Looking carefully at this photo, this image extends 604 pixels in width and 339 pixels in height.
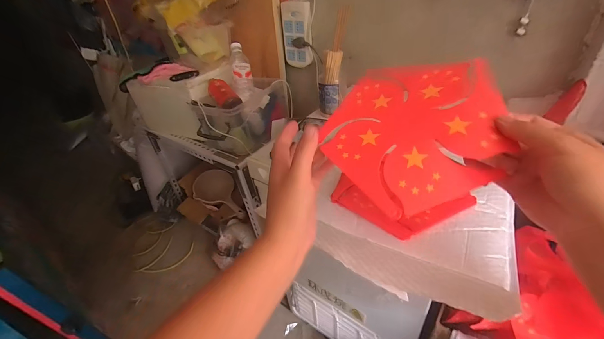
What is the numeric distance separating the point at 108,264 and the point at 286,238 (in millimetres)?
1169

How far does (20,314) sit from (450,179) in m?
0.819

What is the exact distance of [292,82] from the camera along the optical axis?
959mm

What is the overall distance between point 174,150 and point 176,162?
64mm

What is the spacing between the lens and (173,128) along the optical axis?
0.964m

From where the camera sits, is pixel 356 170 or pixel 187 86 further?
pixel 187 86

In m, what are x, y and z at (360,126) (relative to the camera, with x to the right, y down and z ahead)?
(0.064, -0.047, 0.292)

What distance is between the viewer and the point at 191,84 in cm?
79.6

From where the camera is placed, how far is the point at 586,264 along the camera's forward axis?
0.637 ft

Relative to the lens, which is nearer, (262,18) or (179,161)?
(262,18)

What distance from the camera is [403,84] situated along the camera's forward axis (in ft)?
1.000

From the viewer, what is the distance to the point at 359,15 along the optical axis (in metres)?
0.722

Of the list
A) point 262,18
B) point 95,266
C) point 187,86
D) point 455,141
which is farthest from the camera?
point 95,266

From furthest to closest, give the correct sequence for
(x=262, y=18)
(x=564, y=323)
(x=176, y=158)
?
(x=176, y=158) → (x=262, y=18) → (x=564, y=323)

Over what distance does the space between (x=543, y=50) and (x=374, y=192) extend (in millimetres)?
571

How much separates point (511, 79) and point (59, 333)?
1.155m

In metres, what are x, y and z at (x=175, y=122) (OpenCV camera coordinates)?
(-0.447, -0.166, 0.945)

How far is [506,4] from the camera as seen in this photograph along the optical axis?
0.537 metres

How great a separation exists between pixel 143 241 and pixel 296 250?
4.015 ft

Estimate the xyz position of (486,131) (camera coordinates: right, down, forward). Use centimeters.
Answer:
(16.9, -3.5, 24.6)

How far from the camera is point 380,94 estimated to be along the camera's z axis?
308mm

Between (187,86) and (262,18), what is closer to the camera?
(187,86)

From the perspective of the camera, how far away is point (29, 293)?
1.869 feet
